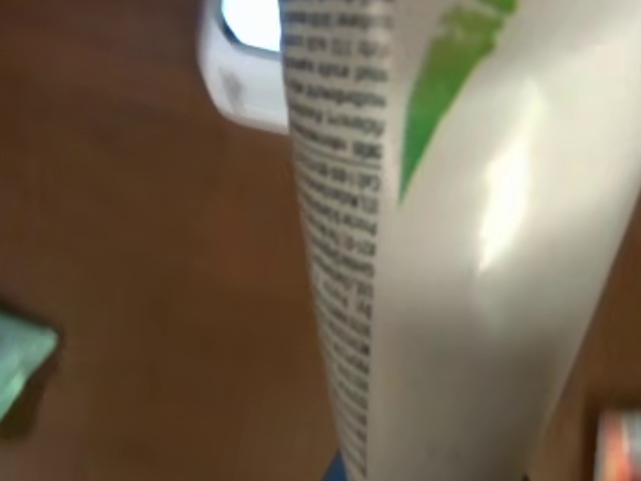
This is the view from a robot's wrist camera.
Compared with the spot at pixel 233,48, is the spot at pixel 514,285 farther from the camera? No
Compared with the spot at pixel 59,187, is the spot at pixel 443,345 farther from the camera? No
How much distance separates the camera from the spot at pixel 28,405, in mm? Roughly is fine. 401 millimeters
